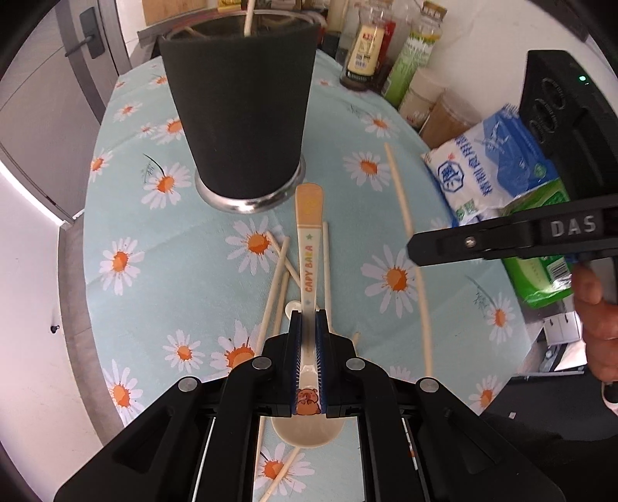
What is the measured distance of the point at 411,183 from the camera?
0.862ft

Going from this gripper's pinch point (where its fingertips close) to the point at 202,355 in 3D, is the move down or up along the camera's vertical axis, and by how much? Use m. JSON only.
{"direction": "down", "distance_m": 0.046}

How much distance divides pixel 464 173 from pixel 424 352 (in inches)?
8.30

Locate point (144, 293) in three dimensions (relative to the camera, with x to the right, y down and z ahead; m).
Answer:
(-0.154, 0.033, 0.182)

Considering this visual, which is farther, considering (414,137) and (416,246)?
(414,137)

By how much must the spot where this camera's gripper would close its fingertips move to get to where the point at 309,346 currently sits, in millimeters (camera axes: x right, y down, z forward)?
(0, 13, -8)

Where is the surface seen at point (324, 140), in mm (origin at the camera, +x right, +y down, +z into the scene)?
(17, -145, 269)

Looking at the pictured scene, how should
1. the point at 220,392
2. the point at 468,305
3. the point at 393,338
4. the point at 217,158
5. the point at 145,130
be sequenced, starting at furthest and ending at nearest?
the point at 145,130 → the point at 468,305 → the point at 393,338 → the point at 217,158 → the point at 220,392

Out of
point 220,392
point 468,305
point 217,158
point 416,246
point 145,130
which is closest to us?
point 220,392

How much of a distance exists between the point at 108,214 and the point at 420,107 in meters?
0.432

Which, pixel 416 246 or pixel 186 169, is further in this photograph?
pixel 186 169

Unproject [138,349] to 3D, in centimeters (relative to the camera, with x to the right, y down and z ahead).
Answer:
(-15.5, 8.3, 16.4)

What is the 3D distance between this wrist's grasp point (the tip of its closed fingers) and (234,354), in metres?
0.089

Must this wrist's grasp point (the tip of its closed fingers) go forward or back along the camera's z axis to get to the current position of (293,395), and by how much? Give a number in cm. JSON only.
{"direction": "back", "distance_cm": 6.0}

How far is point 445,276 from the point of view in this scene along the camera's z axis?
0.740 feet

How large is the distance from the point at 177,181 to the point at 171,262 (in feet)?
0.315

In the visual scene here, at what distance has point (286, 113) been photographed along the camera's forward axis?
0.143m

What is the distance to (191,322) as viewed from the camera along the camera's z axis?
0.593 ft

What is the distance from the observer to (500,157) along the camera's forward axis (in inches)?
7.83

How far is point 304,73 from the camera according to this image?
123mm

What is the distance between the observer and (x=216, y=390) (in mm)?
71

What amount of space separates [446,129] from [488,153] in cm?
6.7

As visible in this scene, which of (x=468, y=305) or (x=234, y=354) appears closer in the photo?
(x=234, y=354)

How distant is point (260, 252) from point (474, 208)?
0.824 feet

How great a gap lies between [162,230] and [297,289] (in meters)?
0.147

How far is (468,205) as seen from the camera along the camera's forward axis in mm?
236

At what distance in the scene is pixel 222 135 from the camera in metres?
0.140
